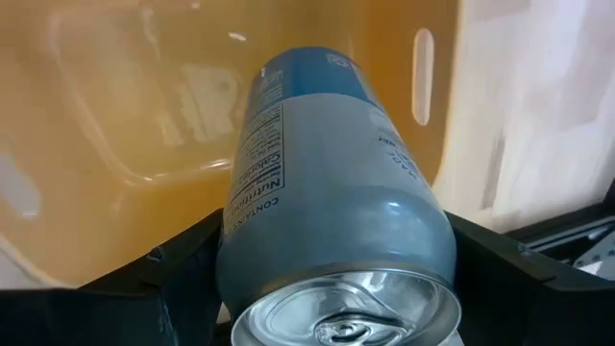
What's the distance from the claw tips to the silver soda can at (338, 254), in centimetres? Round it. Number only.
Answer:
4
